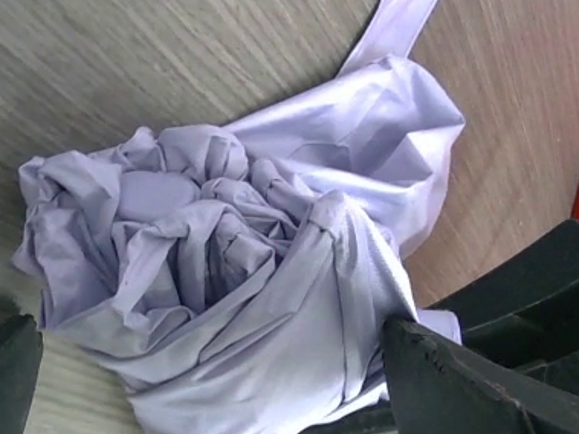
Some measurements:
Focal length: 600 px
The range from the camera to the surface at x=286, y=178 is 0.16 m.
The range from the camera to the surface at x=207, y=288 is 0.14 m.
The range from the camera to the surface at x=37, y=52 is 0.13 m.
